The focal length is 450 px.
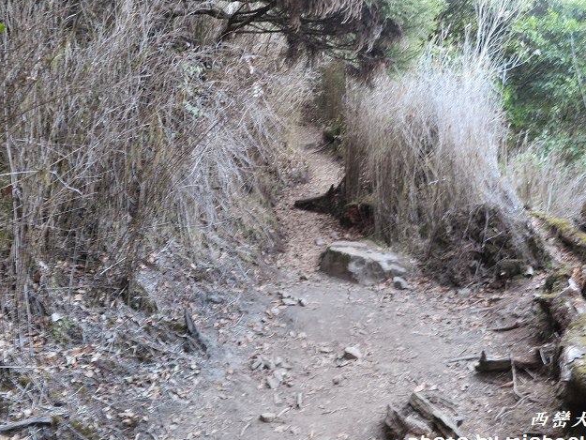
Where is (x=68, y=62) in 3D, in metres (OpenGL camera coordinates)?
(-1.22, 0.86, -2.55)

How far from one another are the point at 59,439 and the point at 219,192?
7.69 ft

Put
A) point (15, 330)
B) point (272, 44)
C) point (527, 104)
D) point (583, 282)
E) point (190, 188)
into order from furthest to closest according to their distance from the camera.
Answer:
point (527, 104) → point (272, 44) → point (190, 188) → point (583, 282) → point (15, 330)

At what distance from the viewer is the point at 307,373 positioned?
2.79 meters

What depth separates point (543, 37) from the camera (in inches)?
219

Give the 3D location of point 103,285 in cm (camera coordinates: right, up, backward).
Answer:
(-113, -39, -280)

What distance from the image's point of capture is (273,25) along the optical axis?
13.1ft

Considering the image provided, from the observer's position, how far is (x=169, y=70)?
3001 millimetres

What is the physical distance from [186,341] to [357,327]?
1206 mm

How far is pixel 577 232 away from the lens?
3.56m

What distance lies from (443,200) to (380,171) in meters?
0.83

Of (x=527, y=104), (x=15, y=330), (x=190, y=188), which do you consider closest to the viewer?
(x=15, y=330)

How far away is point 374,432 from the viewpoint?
2.04 meters

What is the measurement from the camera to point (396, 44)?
411 cm

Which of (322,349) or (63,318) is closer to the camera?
(63,318)

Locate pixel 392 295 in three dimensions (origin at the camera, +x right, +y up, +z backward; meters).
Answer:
(0.85, -0.64, -3.78)

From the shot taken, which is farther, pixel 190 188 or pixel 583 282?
pixel 190 188

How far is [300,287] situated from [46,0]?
2709mm

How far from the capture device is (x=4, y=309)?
2.25m

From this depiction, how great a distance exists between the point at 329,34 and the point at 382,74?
86 centimetres

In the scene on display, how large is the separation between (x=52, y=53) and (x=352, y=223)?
140 inches

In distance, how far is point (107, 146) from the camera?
2.68 metres

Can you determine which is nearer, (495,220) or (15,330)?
(15,330)
